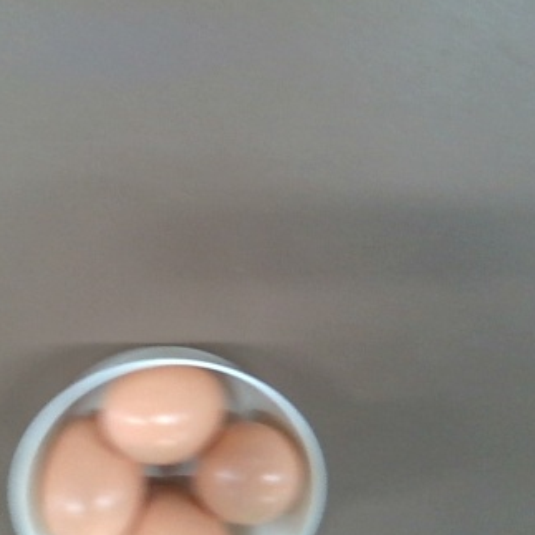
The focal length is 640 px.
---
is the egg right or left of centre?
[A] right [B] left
[B] left

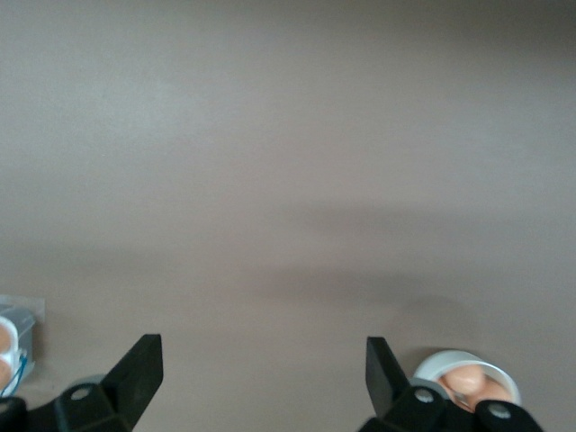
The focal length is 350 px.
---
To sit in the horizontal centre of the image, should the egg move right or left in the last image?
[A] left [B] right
[A] left

